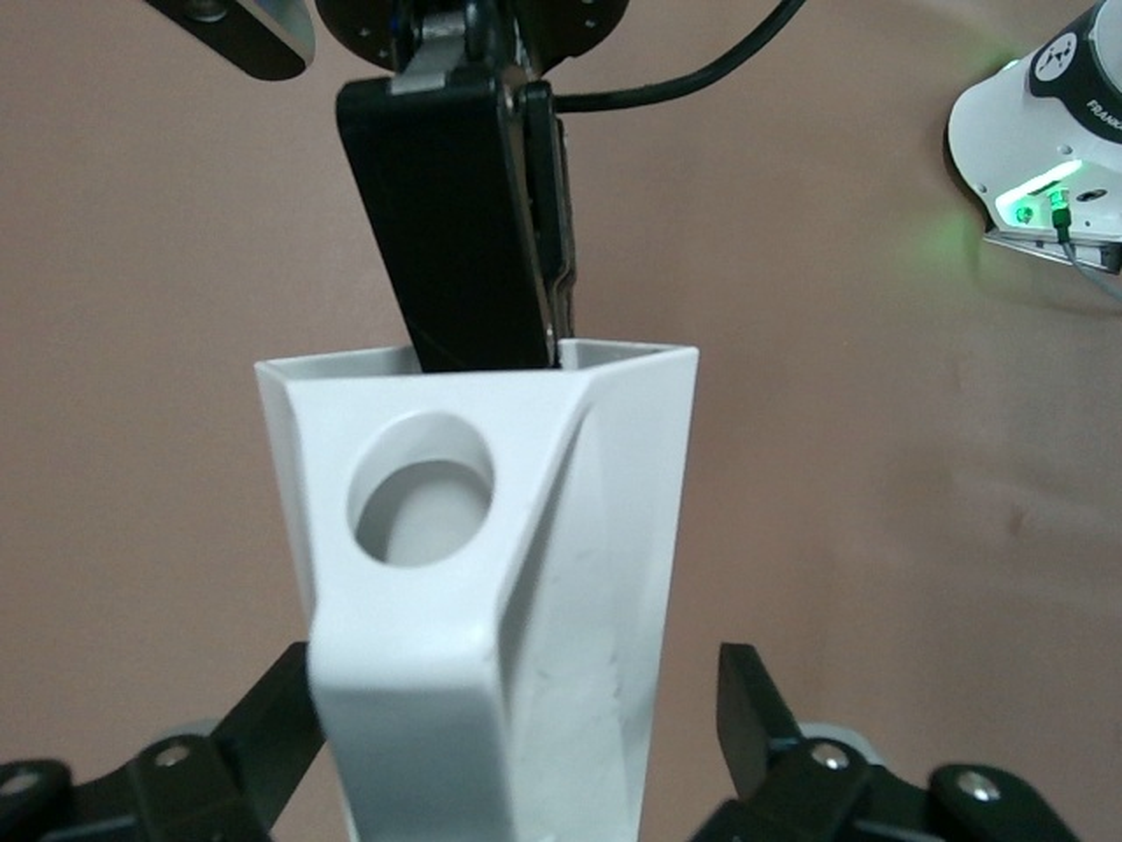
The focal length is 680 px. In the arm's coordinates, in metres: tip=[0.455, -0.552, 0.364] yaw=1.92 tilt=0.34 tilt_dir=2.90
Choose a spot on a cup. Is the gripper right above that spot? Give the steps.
Cup: at (491, 599)
Spot straight below the gripper: (523, 685)
Offset right in the picture ≈ -0.014 m
Offset up in the picture ≈ 0.024 m
Picture right, in the arm's axes = (cos(yaw), sin(yaw)) = (cos(1.92), sin(1.92)) = (-0.342, 0.940)
Picture up, in the arm's axes = (-sin(yaw), cos(yaw)) = (-0.940, -0.342)
Move = offset right × picture right + offset up × picture up = -0.014 × (-0.342, 0.940) + 0.024 × (-0.940, -0.342) = (-0.018, -0.021) m
Goal = tip + move = (0.455, -0.552) + (-0.018, -0.021) = (0.437, -0.573) m
Distance to move = √((-0.018)² + (-0.021)²) = 0.028 m
Lined up (within 0.02 m)? 0.028 ≥ 0.02, so no
